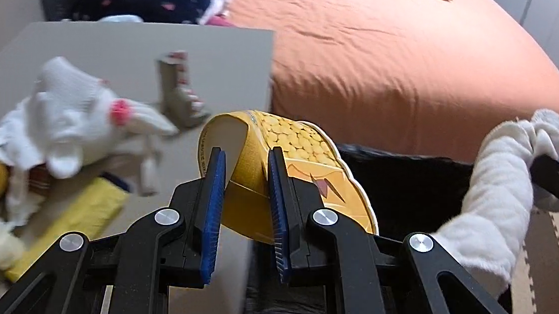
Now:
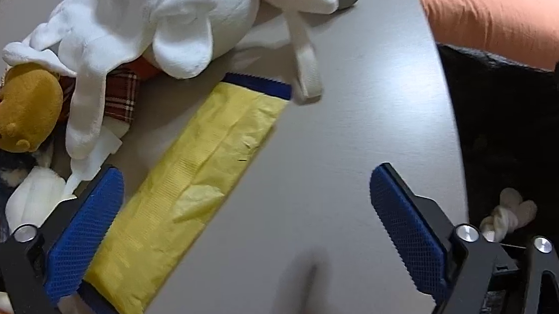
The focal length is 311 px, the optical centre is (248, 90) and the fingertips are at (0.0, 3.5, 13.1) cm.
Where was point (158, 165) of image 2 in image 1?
[54, 222]
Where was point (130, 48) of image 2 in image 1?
[40, 157]
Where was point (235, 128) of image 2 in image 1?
[95, 207]
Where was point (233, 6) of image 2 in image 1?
[97, 134]
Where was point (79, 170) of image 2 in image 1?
[14, 219]
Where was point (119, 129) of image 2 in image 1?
[37, 199]
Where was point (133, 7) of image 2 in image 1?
[43, 131]
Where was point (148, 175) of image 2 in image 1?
[49, 227]
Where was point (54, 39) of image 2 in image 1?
[2, 142]
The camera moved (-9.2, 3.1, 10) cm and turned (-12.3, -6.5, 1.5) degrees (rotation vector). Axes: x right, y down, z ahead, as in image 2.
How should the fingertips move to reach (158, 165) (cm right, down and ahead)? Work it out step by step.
In image 1: (54, 222)
Lens distortion: too large to triangulate
Depth by eye ≈ 14.4 cm
Right of the camera ≈ -4.4 cm
Down from the camera ≈ 3.7 cm
From the fingertips = (right, down, depth) - fingertips = (-4.4, 3.7, 14.4) - (0.0, 3.5, 13.1) = (-4.4, 0.2, 1.3) cm
Between the fingers? maybe
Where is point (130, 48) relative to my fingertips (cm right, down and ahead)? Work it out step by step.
In image 1: (40, 157)
Lens distortion: too large to triangulate
Depth by eye ≈ 13.6 cm
Right of the camera ≈ -5.5 cm
Down from the camera ≈ -1.9 cm
From the fingertips = (right, down, depth) - fingertips = (-5.5, -1.9, 13.6) - (0.0, 3.5, 13.1) = (-5.5, -5.4, 0.5) cm
Between the fingers? no
